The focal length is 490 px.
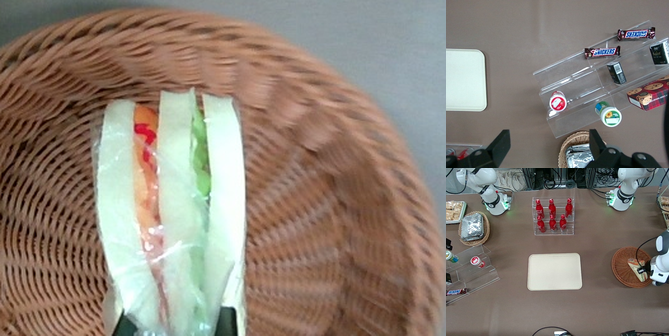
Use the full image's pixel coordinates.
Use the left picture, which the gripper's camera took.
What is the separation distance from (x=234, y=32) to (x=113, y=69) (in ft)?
0.23

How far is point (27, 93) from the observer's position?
0.25m

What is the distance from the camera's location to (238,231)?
14.7 centimetres

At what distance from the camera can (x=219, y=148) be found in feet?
0.51

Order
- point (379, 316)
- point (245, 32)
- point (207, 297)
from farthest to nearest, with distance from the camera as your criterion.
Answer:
point (379, 316) → point (245, 32) → point (207, 297)

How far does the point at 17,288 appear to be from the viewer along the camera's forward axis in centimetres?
30.7

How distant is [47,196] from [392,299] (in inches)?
8.00

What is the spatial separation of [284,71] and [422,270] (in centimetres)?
12.1

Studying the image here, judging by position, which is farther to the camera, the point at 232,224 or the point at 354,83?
the point at 354,83

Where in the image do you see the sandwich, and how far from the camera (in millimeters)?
(172,230), 144 millimeters

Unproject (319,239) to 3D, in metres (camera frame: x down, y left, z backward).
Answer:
(0.042, -0.056, -0.289)

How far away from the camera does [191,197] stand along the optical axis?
147 mm

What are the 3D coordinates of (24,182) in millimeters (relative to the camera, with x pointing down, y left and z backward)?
(9, 117, -290)

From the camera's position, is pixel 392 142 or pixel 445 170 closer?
pixel 392 142

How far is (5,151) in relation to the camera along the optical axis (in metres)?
0.28

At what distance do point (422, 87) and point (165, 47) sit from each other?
147 millimetres

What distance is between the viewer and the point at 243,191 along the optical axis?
0.15 meters

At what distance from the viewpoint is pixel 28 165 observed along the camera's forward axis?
0.29 metres
